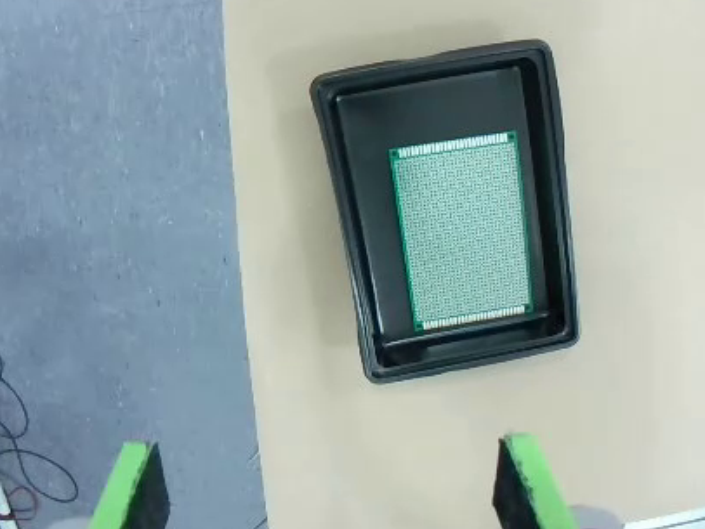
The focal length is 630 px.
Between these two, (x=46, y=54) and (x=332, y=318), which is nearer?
(x=332, y=318)

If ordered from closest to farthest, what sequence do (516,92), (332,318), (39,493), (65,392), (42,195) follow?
(516,92) < (332,318) < (42,195) < (65,392) < (39,493)

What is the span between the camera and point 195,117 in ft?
4.040

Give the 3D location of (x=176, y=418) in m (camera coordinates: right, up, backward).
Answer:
(-0.422, -0.373, -1.433)

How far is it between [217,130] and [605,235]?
99.0 centimetres

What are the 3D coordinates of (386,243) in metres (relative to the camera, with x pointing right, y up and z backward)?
(0.021, 0.013, -0.389)

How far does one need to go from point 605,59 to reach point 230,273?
106.7cm

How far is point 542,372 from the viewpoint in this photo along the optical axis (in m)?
0.420

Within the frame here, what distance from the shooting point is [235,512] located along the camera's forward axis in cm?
151.7

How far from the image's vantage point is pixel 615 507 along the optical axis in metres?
0.457

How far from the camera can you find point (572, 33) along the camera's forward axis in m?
0.356

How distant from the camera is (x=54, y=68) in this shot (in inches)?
46.93

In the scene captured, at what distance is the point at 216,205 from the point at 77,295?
402 mm

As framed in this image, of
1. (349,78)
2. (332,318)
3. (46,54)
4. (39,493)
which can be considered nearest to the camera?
(349,78)

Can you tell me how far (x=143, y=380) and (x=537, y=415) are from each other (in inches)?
46.01

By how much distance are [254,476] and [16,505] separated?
29.18 inches

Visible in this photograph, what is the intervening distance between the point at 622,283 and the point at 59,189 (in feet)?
3.984

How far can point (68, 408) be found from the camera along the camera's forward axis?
4.679 ft

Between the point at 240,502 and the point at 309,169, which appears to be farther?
the point at 240,502

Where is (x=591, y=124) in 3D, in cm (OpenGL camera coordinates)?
(15.3, 8.9, -37.2)

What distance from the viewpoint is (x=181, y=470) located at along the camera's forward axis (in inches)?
58.21

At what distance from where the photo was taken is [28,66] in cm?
118.8

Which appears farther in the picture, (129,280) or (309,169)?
(129,280)
